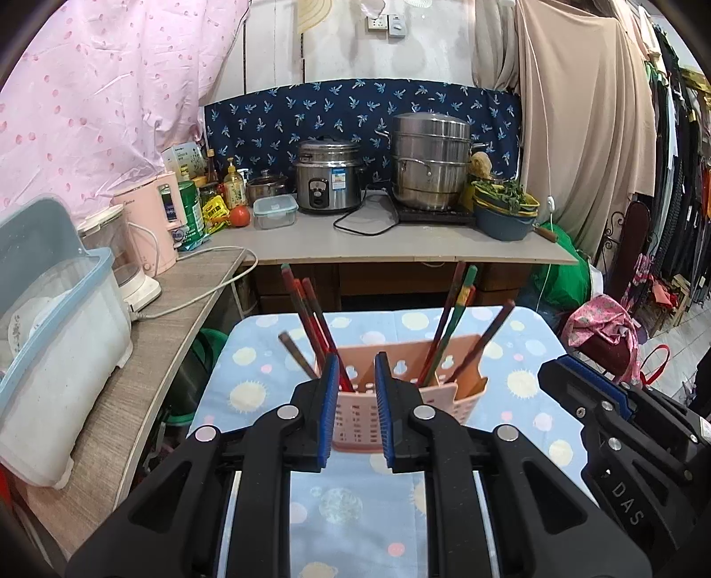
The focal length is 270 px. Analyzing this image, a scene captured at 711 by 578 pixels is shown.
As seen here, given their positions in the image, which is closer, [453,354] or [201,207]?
[453,354]

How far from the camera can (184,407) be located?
0.531 m

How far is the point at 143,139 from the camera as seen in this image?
607mm

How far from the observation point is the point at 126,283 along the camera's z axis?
0.446m

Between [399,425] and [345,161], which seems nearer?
[399,425]

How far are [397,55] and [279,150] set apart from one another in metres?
0.717

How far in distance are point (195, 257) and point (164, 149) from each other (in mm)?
582

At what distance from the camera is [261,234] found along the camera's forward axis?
32.88 inches

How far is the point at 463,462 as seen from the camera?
0.184 feet

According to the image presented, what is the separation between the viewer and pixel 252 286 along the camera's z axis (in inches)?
34.99

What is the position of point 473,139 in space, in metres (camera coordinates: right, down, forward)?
(0.522, -0.667, 1.013)

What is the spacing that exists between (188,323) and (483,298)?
3.030ft

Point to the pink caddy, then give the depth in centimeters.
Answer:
(360, 420), 26.9 centimeters

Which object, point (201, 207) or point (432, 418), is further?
point (201, 207)

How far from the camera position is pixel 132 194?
46.1cm

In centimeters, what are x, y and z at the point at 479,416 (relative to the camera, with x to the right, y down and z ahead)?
(18.2, 18.9, 34.4)

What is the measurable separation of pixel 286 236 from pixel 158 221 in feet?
1.286

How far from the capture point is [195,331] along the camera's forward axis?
1.430 ft
